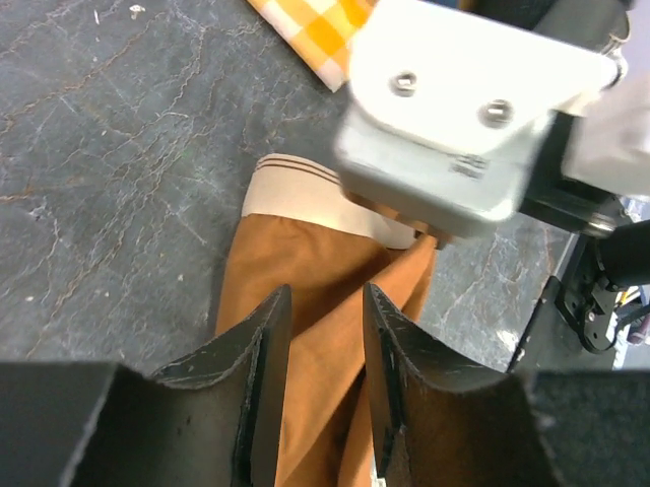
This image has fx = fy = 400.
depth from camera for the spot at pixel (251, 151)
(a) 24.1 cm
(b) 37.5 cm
a

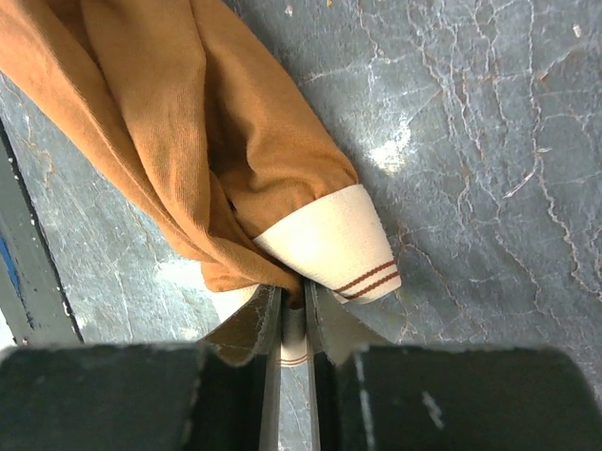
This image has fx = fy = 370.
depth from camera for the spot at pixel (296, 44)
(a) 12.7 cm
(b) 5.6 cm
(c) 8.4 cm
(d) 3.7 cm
a

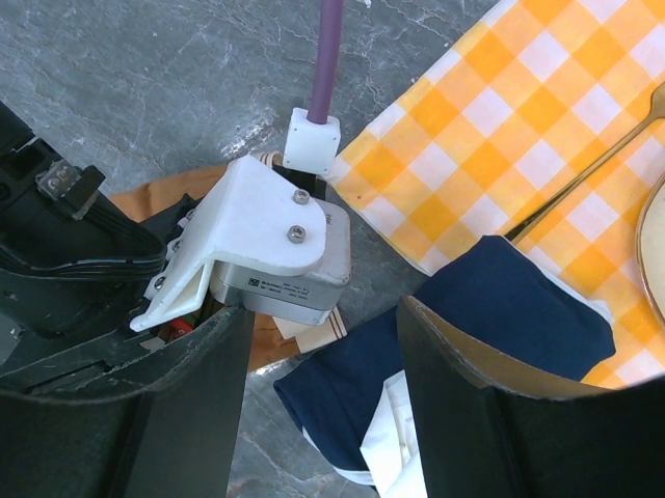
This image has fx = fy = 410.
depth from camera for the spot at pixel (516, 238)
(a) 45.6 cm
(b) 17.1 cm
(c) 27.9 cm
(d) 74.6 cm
c

